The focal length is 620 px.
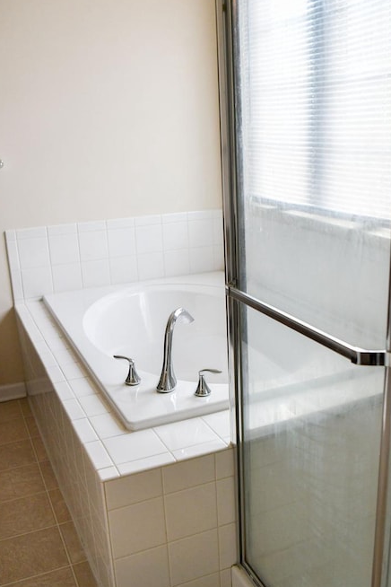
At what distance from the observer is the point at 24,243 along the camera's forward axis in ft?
9.86

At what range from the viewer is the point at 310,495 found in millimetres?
1356

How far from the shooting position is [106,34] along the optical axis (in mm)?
2924

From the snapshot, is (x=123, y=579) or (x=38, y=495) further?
(x=38, y=495)

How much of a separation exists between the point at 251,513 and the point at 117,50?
2.23m

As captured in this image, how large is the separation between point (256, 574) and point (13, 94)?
7.40 ft

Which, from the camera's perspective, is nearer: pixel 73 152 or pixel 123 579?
pixel 123 579

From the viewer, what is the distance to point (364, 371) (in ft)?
3.65

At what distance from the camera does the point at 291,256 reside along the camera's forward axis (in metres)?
1.29

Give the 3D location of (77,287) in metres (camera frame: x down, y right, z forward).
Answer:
(-0.03, -0.60, 3.17)

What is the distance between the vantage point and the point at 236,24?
1346 millimetres

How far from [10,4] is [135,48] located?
59 cm

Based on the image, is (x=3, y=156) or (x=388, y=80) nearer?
(x=388, y=80)

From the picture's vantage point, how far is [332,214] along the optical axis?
44.3 inches

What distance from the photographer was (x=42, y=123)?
291 centimetres

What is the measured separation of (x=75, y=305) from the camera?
115 inches

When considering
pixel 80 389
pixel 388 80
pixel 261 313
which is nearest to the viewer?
pixel 388 80

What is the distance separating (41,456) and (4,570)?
0.68m

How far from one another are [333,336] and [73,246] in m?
2.15

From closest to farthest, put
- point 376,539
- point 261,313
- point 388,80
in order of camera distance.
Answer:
point 388,80, point 376,539, point 261,313

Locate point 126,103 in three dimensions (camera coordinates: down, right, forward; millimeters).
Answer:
(-926, -335, 3032)

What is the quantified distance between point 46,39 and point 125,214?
2.92 ft

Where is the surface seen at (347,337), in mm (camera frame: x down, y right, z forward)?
(81, 277, 1130)
